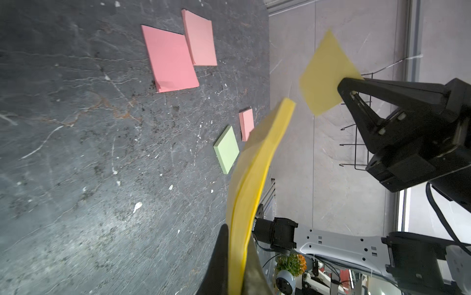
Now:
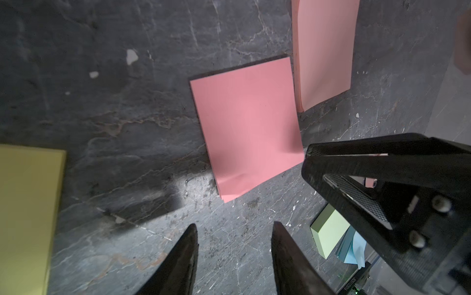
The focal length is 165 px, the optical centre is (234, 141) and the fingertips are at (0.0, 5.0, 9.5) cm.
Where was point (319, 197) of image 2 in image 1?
[214, 127]
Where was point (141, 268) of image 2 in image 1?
[116, 115]
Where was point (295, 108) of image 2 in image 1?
[191, 60]
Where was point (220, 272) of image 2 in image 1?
[161, 147]
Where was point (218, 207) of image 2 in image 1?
[157, 99]
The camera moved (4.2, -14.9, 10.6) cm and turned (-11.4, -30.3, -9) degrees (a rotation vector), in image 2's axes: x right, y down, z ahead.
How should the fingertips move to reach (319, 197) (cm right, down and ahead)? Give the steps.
In image 1: (214, 127)
Lens distortion: small
Without the rotation = (214, 127) rotated by (11.4, 30.3, 9) degrees = (312, 94)
Parallax in y = 94 - 197 = -103 px
Pixels from centre = 94 - 141 = -47 px
Depth = (focal length * move down - pixels from centre * move ahead) / parallax = (165 * (-14.9) - (-47) * 10.6) / (-103) = (-2458.5 - (-498.2)) / (-103) = -1960.3 / (-103) = 19.0 cm
Right of the camera: about 9.7 cm
Down from the camera: about 6.1 cm
Offset = (right, down, depth) - fingertips = (9.7, 6.1, 19.0) - (0.0, 5.0, 9.5) = (9.7, 1.1, 9.5) cm
Between the fingers? no
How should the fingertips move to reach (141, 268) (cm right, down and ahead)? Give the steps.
In image 1: (116, 115)
Lens distortion: small
Without the rotation = (116, 115) rotated by (11.4, 30.3, 9) degrees = (223, 78)
Parallax in y = 78 - 268 = -190 px
Pixels from centre = 78 - 141 = -63 px
Depth = (focal length * move down - pixels from centre * move ahead) / parallax = (165 * (-14.9) - (-63) * 10.6) / (-190) = (-2458.5 - (-667.8)) / (-190) = -1790.7 / (-190) = 9.4 cm
Right of the camera: about -5.3 cm
Down from the camera: about 6.8 cm
Offset = (right, down, depth) - fingertips = (-5.3, 6.8, 9.4) - (0.0, 5.0, 9.5) = (-5.3, 1.8, -0.1) cm
Between the fingers? no
